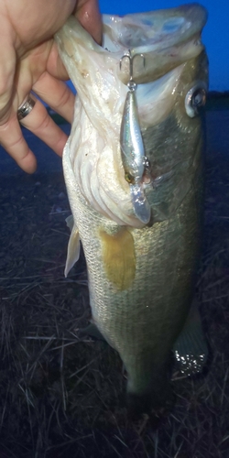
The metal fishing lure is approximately 1.3cm in width.
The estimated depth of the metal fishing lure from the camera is 41.7cm.
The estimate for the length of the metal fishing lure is 10.3cm.
